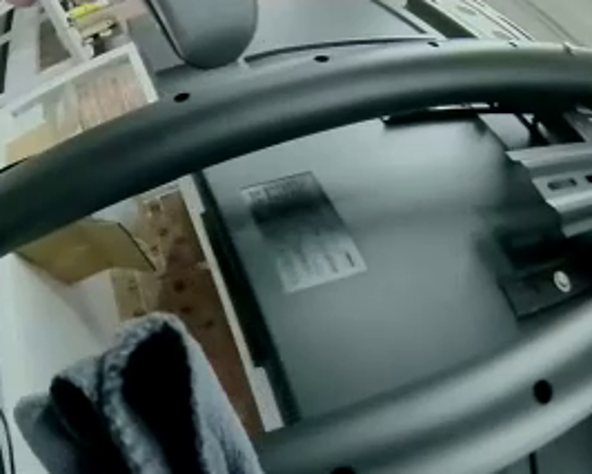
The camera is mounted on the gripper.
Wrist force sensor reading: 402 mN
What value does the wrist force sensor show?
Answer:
402 mN
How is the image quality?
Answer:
Blurry and low in detail
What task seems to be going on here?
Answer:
It looks like a dark, dusty-looking piece of equipment is being wiped with a cloth, though this isn't certain.
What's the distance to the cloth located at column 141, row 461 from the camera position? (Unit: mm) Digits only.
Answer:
59
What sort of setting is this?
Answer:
It seems to be an indoor space with dark equipment that has curved tubular bars.
